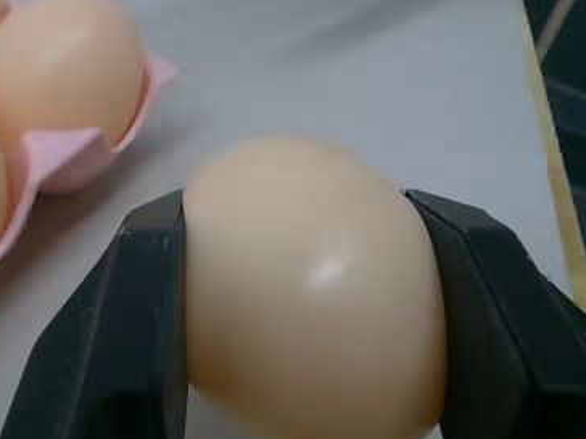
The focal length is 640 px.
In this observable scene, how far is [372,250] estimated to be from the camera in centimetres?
7.9

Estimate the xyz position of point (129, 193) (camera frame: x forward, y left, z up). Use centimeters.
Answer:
(15.6, 4.1, 0.7)

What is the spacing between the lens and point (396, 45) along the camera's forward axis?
233 millimetres

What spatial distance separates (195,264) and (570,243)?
129 millimetres

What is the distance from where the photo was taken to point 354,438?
0.256ft

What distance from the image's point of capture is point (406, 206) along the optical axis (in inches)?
3.47

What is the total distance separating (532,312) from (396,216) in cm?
2.1

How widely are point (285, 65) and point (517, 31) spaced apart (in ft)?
0.357

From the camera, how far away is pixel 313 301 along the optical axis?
76 millimetres

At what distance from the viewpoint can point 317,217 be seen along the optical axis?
0.264 ft

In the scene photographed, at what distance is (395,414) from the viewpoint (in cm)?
7.8

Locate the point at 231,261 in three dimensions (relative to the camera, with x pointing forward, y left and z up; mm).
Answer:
(80, 8, -5)

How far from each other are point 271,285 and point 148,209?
26 mm

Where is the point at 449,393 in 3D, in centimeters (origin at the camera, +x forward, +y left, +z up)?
(8.0, -1.9, -2.1)

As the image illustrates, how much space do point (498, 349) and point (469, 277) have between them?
0.034 feet

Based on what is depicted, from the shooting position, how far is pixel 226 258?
0.081 meters

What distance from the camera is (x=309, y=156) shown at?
8.9 centimetres

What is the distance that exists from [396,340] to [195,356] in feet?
0.085
